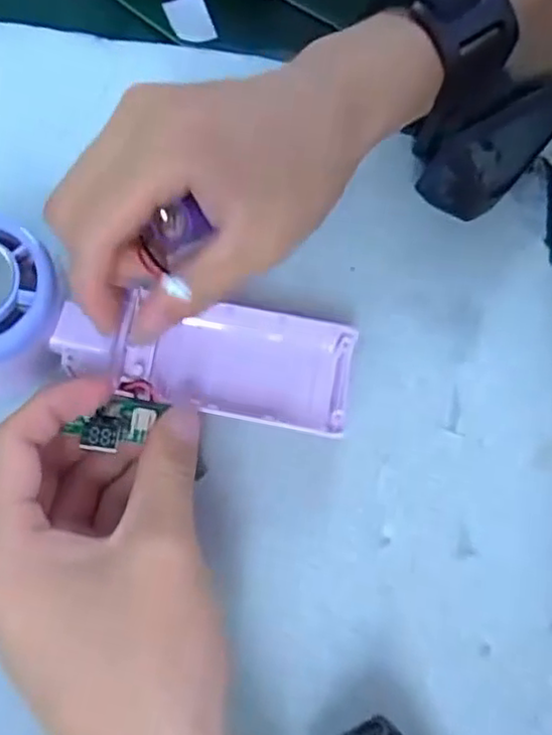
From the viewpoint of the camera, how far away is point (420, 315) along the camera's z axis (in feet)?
0.95

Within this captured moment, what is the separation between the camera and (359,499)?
10.60 inches

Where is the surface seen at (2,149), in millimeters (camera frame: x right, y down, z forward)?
(-128, -102, 298)

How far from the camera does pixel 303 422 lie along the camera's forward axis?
0.26 m

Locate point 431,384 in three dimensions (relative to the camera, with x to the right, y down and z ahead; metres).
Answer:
(0.059, 0.005, 0.281)

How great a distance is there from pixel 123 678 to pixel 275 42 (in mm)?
287

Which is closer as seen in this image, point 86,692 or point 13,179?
point 86,692

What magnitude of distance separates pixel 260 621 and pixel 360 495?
0.191ft

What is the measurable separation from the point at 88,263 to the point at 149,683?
12.3 cm

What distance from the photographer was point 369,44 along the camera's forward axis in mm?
251

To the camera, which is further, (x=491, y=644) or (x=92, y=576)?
(x=491, y=644)

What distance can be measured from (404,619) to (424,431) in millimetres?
68

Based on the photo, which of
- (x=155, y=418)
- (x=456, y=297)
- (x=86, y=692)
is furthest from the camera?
(x=456, y=297)

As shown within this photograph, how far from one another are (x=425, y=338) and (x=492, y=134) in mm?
84

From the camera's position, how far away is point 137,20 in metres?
0.33

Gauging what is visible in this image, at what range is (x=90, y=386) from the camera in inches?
8.91

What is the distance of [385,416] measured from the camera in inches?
10.91

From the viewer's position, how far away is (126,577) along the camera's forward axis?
19.1 centimetres

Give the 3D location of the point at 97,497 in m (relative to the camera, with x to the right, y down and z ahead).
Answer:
(-0.064, 0.046, 0.242)

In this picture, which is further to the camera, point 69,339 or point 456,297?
point 456,297

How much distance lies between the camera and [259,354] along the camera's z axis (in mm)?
267

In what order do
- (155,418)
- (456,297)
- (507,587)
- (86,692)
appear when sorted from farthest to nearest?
1. (456,297)
2. (507,587)
3. (155,418)
4. (86,692)

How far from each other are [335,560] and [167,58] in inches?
9.25
